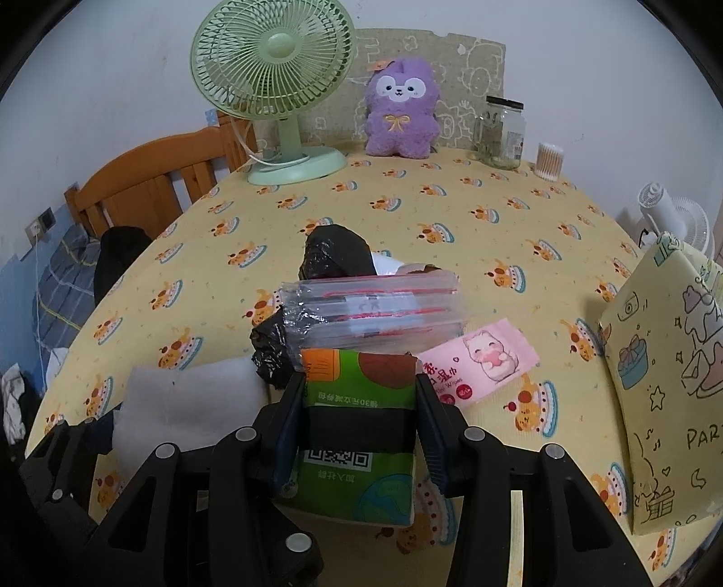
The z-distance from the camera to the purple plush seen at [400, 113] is 39.0 cm.
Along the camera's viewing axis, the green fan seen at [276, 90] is 25.4 cm out.
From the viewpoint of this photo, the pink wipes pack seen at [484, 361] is 14.2 cm away.
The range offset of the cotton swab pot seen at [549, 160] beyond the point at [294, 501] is 30.0 cm.
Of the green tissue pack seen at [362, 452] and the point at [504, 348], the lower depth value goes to the green tissue pack seen at [362, 452].
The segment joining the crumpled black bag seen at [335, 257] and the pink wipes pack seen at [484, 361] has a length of 10.4 cm.
